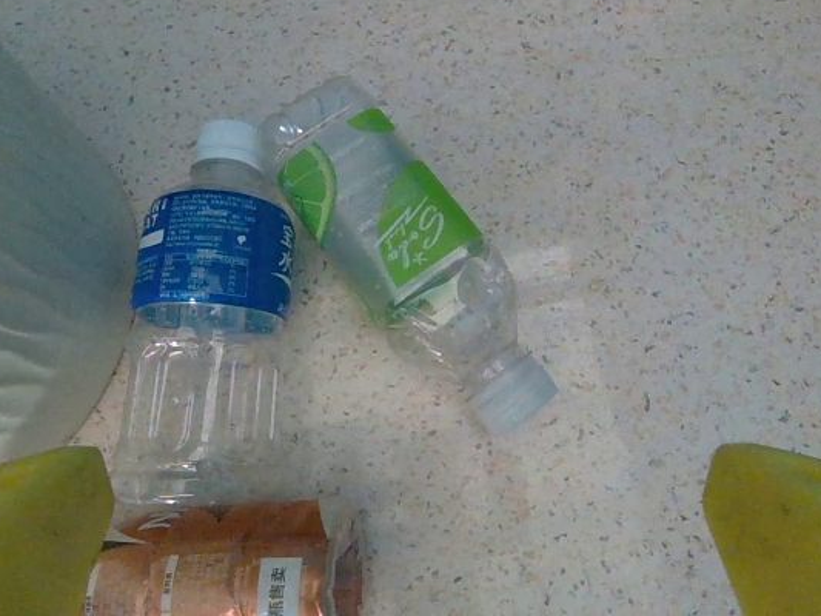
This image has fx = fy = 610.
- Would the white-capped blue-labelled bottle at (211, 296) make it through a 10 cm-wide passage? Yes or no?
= Yes.
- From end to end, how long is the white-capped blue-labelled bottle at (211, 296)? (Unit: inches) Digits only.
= 6.1
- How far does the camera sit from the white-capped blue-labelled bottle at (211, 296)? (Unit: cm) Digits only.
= 22.7
